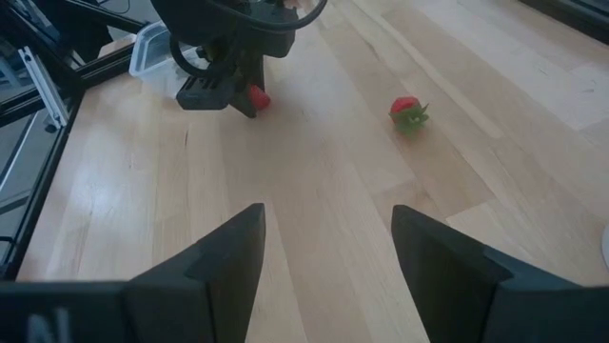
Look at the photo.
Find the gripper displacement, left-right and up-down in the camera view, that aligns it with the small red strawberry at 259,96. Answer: Left by 7.1 cm, up by 0.1 cm
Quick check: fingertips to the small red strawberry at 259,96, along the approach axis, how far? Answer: 32.9 cm
